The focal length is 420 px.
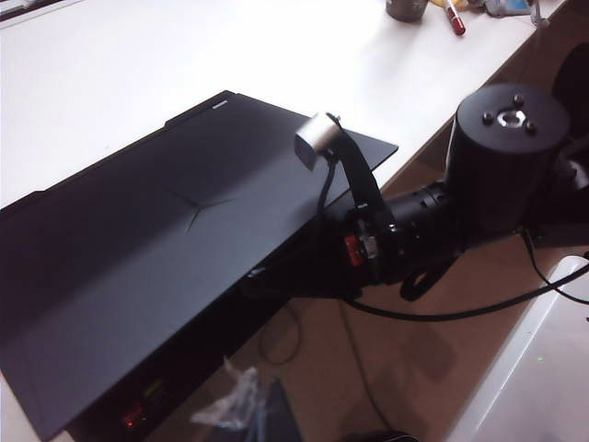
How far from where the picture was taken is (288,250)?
309mm

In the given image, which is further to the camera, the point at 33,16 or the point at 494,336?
the point at 494,336

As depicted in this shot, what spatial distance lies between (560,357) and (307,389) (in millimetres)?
793

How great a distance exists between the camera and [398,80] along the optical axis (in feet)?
2.163

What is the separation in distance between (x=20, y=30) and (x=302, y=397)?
3.241ft

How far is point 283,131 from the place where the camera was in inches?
17.56

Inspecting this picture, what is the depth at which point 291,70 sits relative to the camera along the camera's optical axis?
63.1cm

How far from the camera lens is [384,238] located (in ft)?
0.895

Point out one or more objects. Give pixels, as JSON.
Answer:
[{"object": "faint three-pointed emblem", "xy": [194, 204]}]

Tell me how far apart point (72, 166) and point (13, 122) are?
101 millimetres

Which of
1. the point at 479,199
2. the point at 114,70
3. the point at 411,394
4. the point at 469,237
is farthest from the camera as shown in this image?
the point at 411,394

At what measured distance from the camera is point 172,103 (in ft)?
1.813

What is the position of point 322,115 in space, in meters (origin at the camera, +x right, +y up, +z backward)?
(0.014, 0.076, -0.298)

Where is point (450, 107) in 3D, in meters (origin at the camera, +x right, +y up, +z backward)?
(0.226, 0.176, -0.641)

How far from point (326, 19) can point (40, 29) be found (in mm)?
441

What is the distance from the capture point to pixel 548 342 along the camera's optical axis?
1.486ft

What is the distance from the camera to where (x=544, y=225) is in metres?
0.274

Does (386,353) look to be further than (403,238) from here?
Yes
